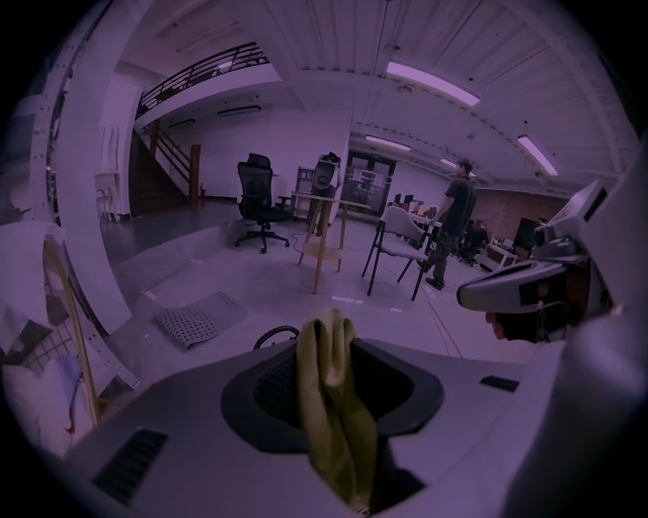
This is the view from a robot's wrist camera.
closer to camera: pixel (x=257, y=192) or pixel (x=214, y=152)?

Pixel (x=257, y=192)

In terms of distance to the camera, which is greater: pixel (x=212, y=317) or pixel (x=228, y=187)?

Pixel (x=228, y=187)

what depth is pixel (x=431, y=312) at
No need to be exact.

Roughly 123 centimetres

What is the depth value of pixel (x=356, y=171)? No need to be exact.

Roughly 448 centimetres

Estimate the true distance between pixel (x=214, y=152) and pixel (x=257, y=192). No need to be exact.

Roughly 368 centimetres

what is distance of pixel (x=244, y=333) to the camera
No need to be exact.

Roughly 75 centimetres

